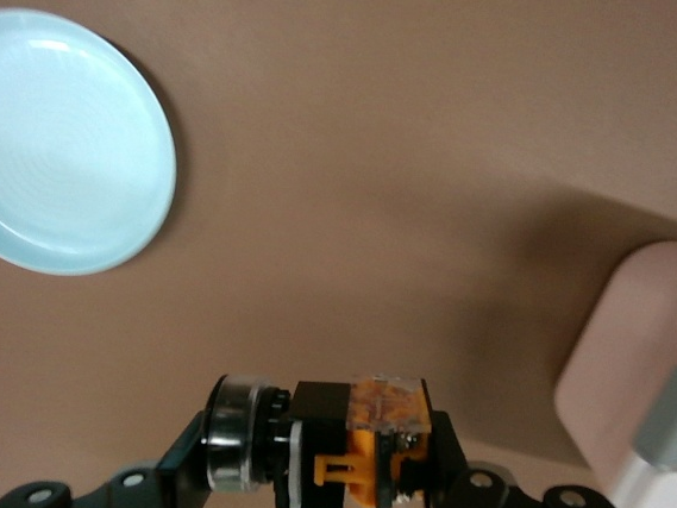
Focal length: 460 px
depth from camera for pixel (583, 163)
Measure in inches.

about 14.7 inches

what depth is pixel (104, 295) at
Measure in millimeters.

about 392 millimeters

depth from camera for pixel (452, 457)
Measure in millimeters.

about 122 millimeters

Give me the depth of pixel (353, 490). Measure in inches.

about 4.9 inches

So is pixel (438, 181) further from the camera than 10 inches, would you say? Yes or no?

yes

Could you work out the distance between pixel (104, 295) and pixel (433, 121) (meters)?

about 0.307 meters

